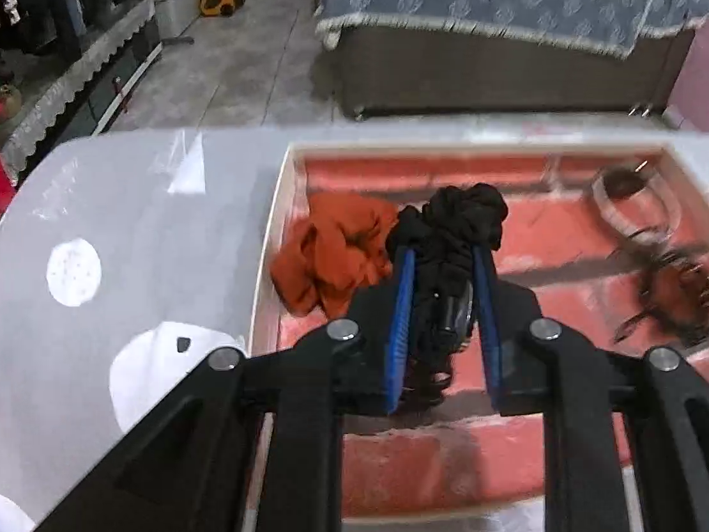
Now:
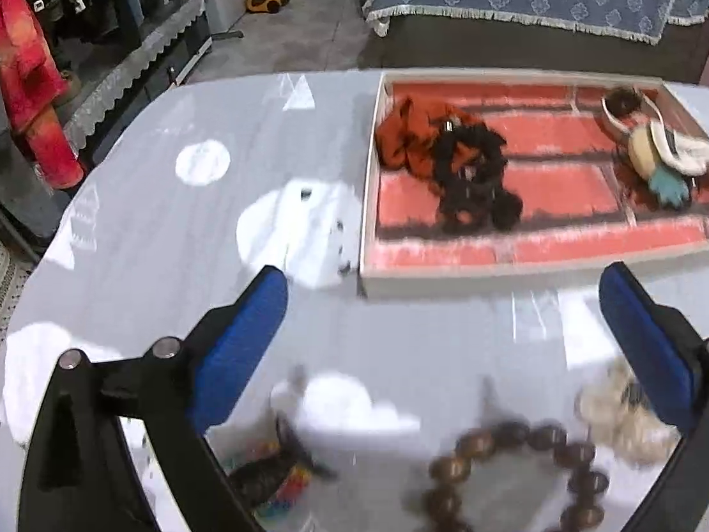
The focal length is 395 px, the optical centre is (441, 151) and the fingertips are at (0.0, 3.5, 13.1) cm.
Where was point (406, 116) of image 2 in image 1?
[311, 251]
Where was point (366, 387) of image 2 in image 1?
out of view
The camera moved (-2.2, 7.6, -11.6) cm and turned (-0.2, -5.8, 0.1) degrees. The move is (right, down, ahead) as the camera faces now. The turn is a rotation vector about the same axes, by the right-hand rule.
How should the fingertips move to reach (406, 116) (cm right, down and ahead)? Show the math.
Match in image 1: (311, 251)
Lens distortion: small
Corrected for the turn = (311, 251) rotated by (0.2, 5.8, -0.1) degrees = (354, 247)
Shift in y = 247 - 116 = 131 px
Pixels from centre = 247 - 151 = 96 px
Depth = (focal length * move down - pixels from centre * move ahead) / shift = (395 * 7.6 - 96 * (-11.6)) / 131 = (3002 - (-1113.6)) / 131 = 4115.6 / 131 = 31.4 cm
Right of the camera = (x - centre x) * depth / focal length = (406 - 441) * 31.4 / 395 = -2.8 cm
Down from the camera = (y - centre y) * depth / focal length = (116 - 151) * 31.4 / 395 = -2.8 cm
From the fingertips = (right, down, depth) - fingertips = (-2.8, -2.8, 31.4) - (0.0, 3.5, 13.1) = (-2.8, -6.3, 18.3) cm
Is that point where the fingertips would close? no
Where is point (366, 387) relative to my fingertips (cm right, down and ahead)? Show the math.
Match in image 1: out of view, so can't triangulate
Depth by eye: about 19.5 cm
Right of the camera: about -4.3 cm
Down from the camera: about 13.5 cm
From the fingertips = (right, down, depth) - fingertips = (-4.3, 13.5, 19.5) - (0.0, 3.5, 13.1) = (-4.3, 10.0, 6.4) cm
Is that point where the fingertips would close? no
